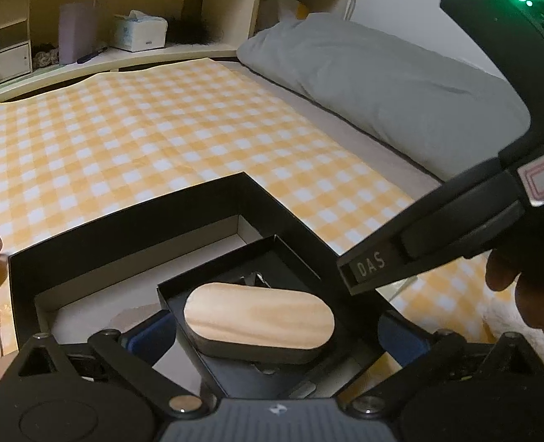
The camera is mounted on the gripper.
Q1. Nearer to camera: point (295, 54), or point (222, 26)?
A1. In the comparison between point (295, 54) and point (222, 26), the closer to the camera is point (295, 54).

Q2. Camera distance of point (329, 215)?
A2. The depth of point (329, 215) is 0.348 m.

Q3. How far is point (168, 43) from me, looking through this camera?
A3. The z-distance from the camera to point (168, 43) is 0.684 m.

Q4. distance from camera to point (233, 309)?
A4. Looking through the camera, point (233, 309) is about 0.172 m away.

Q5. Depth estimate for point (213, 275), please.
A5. Looking through the camera, point (213, 275) is about 0.215 m away.

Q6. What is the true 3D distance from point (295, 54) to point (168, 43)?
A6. The actual distance between point (295, 54) and point (168, 43) is close to 0.343 m.

